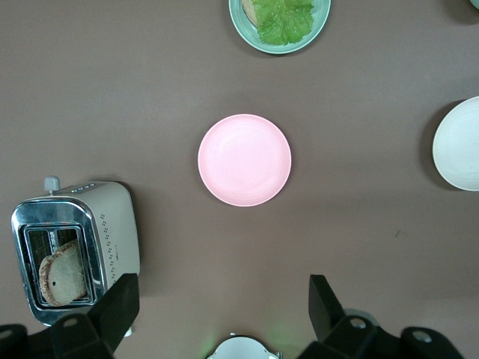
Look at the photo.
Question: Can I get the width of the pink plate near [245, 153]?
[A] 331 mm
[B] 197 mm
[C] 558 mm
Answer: B

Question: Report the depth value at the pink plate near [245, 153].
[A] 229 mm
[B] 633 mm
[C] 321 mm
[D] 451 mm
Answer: B

